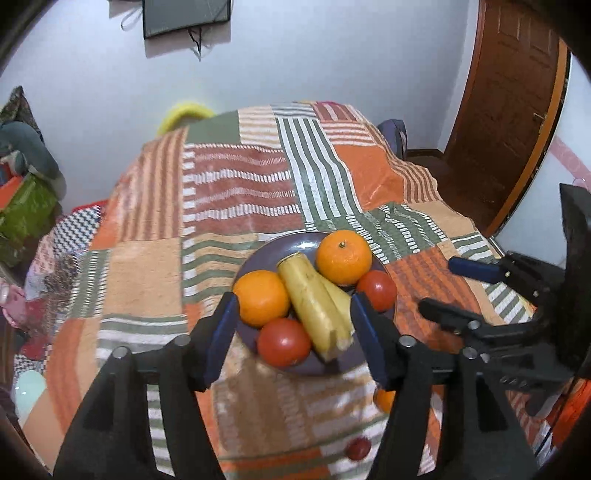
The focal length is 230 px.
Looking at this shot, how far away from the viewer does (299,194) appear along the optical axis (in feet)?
1.26

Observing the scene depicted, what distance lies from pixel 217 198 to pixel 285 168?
0.14 metres

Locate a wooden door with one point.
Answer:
[509,96]

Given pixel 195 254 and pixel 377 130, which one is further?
pixel 377 130

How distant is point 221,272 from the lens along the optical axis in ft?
0.89

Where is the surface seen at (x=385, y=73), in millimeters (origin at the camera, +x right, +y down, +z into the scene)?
(576, -1070, 1101)

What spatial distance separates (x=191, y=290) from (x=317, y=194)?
0.835ft

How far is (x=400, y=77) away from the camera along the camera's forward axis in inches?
45.24

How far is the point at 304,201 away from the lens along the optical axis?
1.253 ft

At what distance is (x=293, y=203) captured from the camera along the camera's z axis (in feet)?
1.24

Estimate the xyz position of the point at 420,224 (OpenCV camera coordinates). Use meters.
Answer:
(0.207, -0.023, 0.339)

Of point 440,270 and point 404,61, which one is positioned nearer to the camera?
point 440,270

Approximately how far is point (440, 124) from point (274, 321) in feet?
7.37

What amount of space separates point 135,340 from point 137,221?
0.19 m

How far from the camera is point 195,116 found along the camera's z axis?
3.098 ft

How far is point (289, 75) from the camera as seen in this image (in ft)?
3.20

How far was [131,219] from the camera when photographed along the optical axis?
30.1 cm
